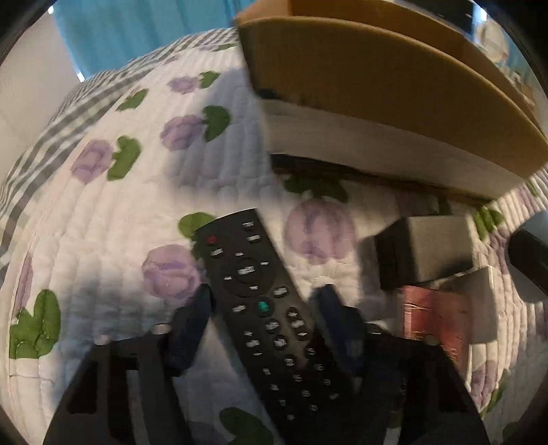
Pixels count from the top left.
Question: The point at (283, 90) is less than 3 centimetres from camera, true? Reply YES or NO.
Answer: NO

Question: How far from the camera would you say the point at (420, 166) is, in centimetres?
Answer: 9 centimetres

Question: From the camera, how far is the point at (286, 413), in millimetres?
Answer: 74 millimetres

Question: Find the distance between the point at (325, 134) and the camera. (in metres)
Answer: 0.09 metres

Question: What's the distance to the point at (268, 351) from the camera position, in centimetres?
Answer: 9 centimetres

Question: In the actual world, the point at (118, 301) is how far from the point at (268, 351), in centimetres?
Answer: 9 centimetres

